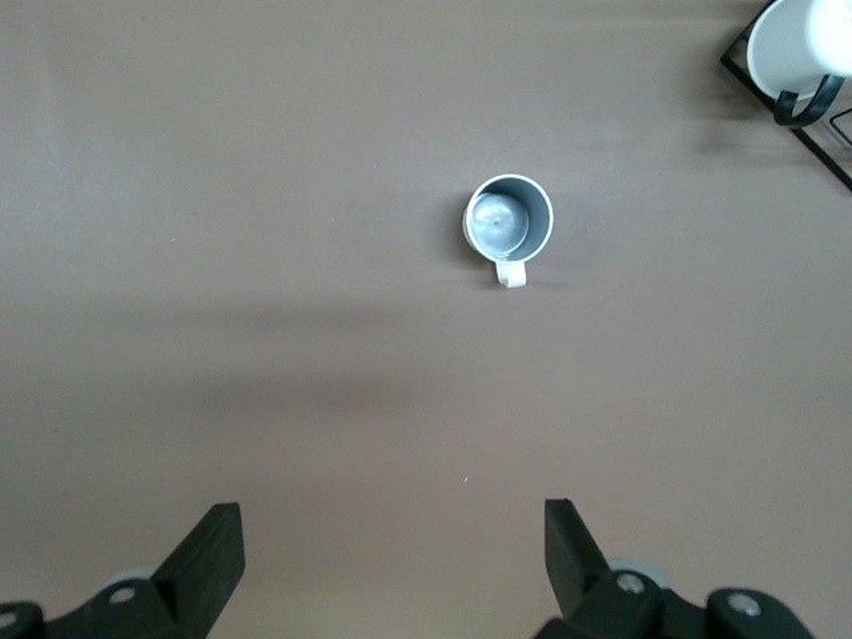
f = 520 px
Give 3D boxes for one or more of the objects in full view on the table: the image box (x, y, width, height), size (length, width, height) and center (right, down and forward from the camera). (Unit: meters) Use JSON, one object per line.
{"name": "white mug", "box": [463, 174, 91, 114], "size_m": [0.101, 0.082, 0.062], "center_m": [0.081, -0.095, 0.539]}

